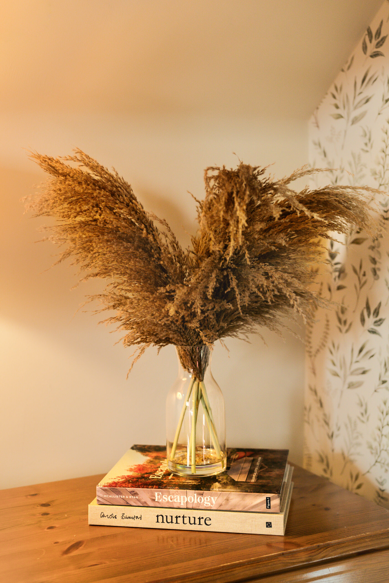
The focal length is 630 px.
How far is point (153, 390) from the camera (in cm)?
100.8
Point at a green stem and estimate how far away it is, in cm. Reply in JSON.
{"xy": [193, 427], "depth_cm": 84.0}
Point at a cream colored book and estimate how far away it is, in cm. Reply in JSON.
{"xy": [193, 517], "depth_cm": 76.9}
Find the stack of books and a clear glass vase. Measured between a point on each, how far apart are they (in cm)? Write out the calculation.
Stack of books: at (197, 496), depth ≈ 77.1 cm
Clear glass vase: at (195, 417), depth ≈ 84.2 cm
Difference across the image ≈ 8.3 cm
Depth difference = 84.2 - 77.1 = 7.1 cm
Distance = √(difference across the image² + depth difference²) = √(8.3² + 7.1²) = 10.9 cm
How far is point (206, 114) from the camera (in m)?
1.02
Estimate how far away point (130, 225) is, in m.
0.79
